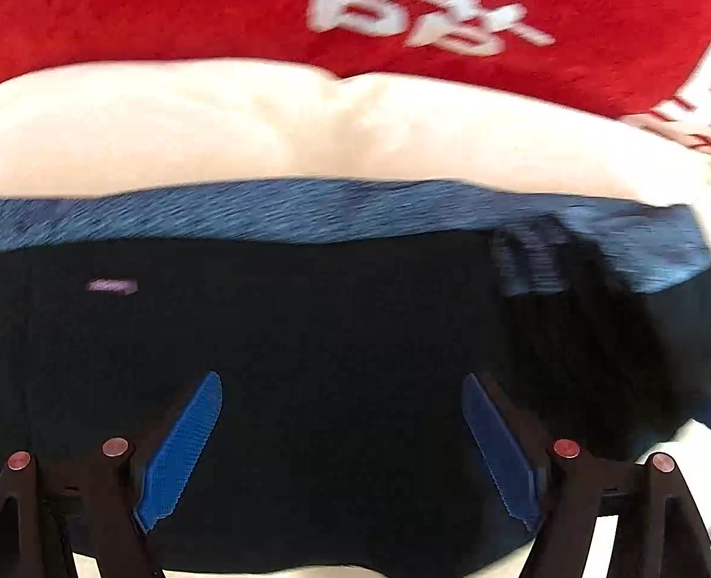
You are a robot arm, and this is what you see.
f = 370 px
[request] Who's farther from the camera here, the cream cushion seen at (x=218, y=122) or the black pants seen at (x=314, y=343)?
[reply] the cream cushion
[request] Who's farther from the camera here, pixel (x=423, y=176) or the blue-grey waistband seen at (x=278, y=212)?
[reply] pixel (x=423, y=176)
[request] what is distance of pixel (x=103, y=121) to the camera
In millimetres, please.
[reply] about 202 mm
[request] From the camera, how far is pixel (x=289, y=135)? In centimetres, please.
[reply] about 23.9 cm
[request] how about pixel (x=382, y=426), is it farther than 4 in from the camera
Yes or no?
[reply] yes
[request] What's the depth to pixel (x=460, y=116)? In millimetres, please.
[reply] about 254 mm
